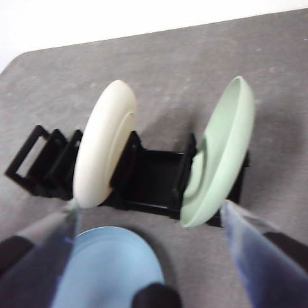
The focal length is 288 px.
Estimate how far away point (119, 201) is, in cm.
46.0
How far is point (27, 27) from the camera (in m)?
0.916
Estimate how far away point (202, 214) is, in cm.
30.1
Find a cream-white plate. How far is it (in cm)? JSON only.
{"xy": [105, 151], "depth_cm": 35.6}
